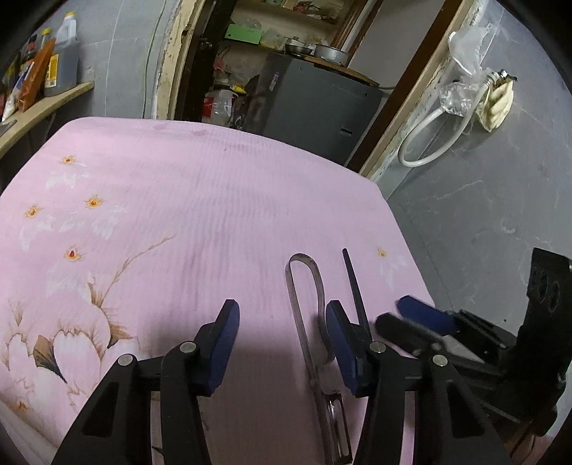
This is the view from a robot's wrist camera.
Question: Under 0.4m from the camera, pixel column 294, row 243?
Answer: Yes.

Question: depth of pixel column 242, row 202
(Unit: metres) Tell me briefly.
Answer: 0.174m, roughly.

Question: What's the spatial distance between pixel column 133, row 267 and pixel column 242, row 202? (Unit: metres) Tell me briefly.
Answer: Just about 0.099m.

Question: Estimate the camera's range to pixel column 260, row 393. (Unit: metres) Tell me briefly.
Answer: 0.097m or so.

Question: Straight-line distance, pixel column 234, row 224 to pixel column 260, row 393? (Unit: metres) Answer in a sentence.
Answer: They're about 0.114m apart.

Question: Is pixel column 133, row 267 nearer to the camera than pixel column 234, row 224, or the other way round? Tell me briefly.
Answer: Pixel column 133, row 267, it seems.

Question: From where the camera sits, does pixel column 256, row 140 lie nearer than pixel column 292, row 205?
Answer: No.

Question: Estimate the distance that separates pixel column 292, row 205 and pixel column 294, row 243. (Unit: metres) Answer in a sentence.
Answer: It comes to 0.043m.

